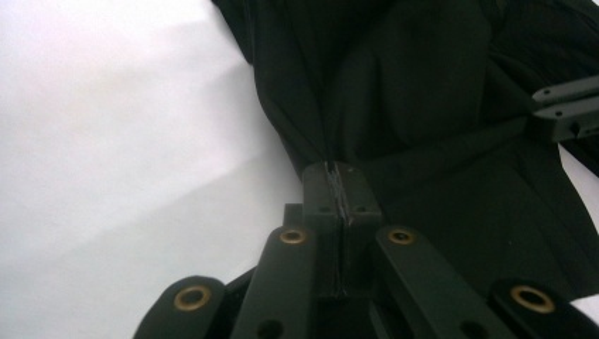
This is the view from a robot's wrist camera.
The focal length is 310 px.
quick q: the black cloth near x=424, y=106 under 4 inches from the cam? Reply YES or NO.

NO

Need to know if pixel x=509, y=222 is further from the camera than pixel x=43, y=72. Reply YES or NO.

YES

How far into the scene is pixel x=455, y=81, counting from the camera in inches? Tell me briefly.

Estimated at 6.8 inches.

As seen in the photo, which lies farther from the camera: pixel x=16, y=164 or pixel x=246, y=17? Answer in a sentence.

Pixel x=246, y=17 is further.

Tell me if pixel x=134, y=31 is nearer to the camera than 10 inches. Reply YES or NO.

YES

